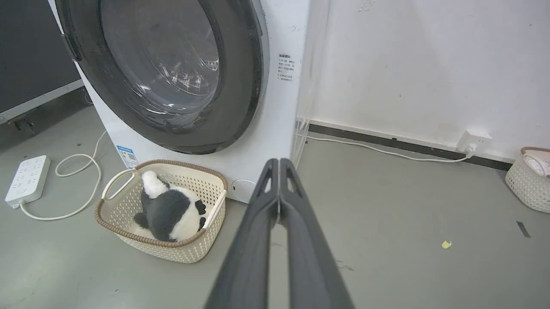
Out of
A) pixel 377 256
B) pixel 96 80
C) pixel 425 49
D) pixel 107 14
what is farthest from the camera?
pixel 425 49

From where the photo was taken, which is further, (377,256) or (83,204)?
(83,204)

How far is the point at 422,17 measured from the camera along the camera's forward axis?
681 millimetres

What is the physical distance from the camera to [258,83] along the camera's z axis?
371mm

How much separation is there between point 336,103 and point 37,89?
4.619 ft

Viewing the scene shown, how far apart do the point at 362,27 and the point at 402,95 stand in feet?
1.031

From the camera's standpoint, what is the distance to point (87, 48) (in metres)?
0.473

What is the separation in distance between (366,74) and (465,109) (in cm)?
40.8

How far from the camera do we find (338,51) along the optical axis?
2.698 ft

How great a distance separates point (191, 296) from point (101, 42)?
63.9cm

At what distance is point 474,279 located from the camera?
546 millimetres

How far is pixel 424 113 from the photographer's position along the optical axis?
85.7 cm

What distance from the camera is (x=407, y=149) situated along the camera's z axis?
96.7 centimetres

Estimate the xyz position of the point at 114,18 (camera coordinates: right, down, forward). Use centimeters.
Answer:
(-35.6, -30.3, 45.8)

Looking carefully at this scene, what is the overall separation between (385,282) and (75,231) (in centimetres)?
90.2

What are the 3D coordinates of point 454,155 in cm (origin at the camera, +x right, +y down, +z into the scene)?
(80.2, 1.1, 90.7)

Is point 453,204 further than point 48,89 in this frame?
No

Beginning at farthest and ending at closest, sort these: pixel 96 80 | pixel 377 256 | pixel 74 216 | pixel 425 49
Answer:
pixel 425 49 → pixel 74 216 → pixel 377 256 → pixel 96 80

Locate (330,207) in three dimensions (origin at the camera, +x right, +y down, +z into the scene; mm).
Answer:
(196, 189, 724)

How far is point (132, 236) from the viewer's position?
467 millimetres

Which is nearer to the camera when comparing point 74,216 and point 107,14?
point 107,14

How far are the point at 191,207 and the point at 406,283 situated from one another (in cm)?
60.3

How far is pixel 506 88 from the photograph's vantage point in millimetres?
715
